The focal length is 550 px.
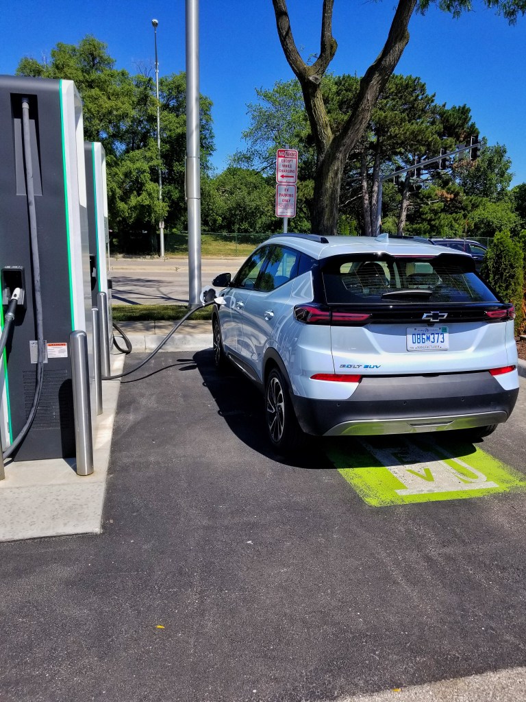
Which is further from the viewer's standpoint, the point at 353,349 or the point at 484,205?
the point at 484,205

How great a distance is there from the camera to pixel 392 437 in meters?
4.95

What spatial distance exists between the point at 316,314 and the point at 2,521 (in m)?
2.36

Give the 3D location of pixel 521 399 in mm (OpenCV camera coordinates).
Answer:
(2907, 543, 6172)

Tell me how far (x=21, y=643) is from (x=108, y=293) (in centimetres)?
512

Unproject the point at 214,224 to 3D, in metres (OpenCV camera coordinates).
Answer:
(-4.35, -11.39, 49.50)

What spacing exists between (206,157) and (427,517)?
3931cm

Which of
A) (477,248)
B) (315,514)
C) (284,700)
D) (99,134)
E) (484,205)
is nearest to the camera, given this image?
(284,700)

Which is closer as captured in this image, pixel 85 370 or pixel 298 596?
pixel 298 596

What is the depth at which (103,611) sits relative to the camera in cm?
259

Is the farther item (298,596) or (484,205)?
(484,205)

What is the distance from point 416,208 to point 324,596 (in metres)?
47.4

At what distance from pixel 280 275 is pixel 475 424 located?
2.02 meters

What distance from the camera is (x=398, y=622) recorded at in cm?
255

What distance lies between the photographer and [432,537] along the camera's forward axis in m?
3.28

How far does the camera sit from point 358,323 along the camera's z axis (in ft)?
12.1

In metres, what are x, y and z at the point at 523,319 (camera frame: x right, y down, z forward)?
(4.31, -0.53, 9.09)

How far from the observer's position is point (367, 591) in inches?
109

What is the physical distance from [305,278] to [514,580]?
236 cm

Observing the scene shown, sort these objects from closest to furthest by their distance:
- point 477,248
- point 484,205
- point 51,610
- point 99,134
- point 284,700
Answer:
1. point 284,700
2. point 51,610
3. point 477,248
4. point 99,134
5. point 484,205

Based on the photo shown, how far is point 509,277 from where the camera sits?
8.87 meters

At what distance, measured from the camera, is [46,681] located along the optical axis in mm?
2189

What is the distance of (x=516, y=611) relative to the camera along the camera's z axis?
2650 millimetres
